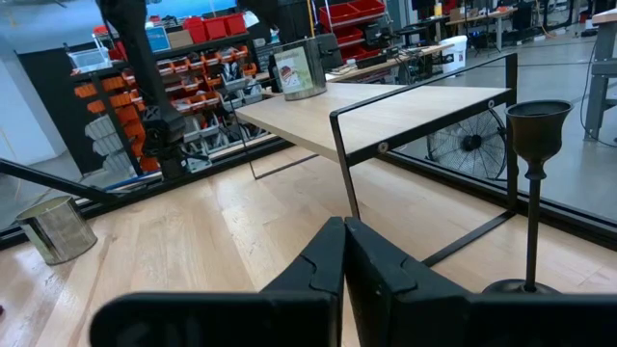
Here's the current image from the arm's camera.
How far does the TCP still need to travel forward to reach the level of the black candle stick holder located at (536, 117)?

7.7 cm

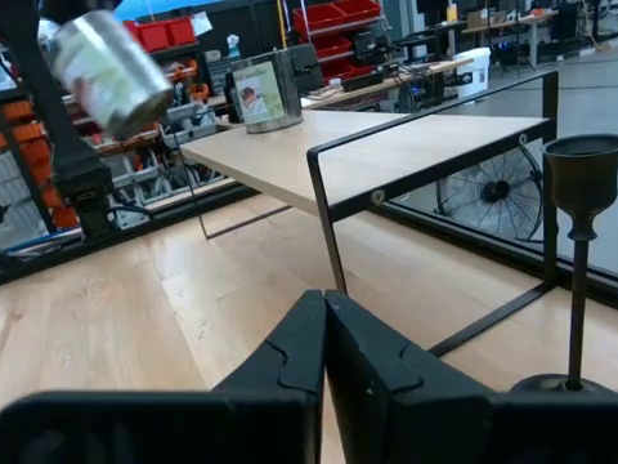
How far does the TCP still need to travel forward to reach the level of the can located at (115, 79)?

33.0 cm

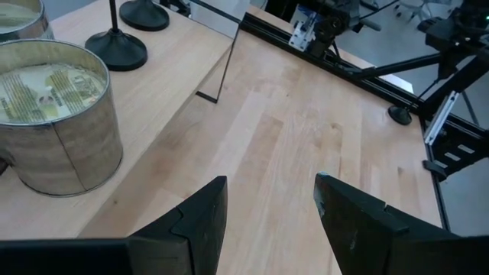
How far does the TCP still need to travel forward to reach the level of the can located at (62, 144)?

4.1 cm

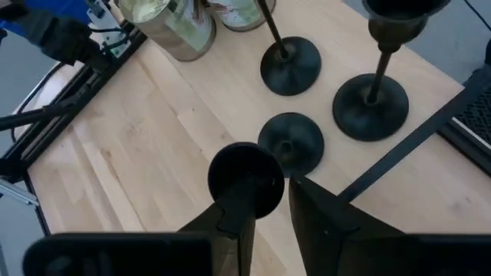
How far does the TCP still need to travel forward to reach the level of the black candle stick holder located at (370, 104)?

13.0 cm

